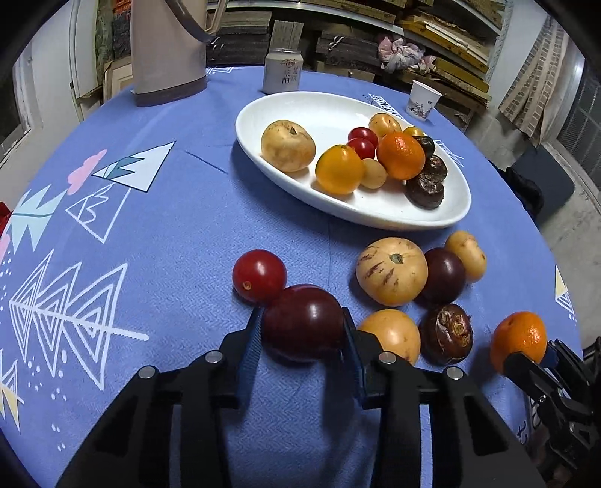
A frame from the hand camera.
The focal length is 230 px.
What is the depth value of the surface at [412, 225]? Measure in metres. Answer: That's 0.139 metres.
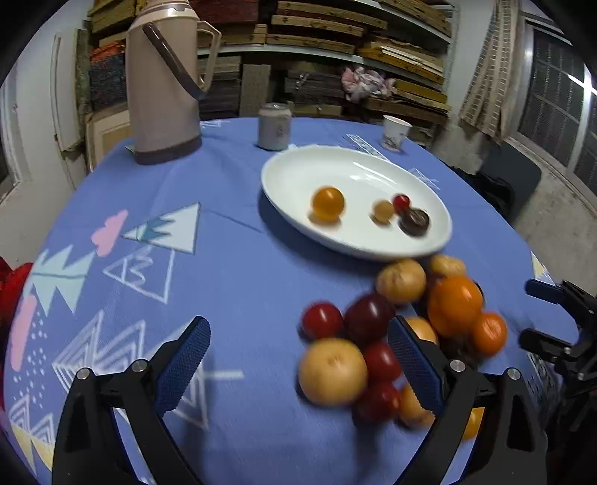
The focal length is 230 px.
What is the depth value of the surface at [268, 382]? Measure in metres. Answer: That's 0.141 metres.
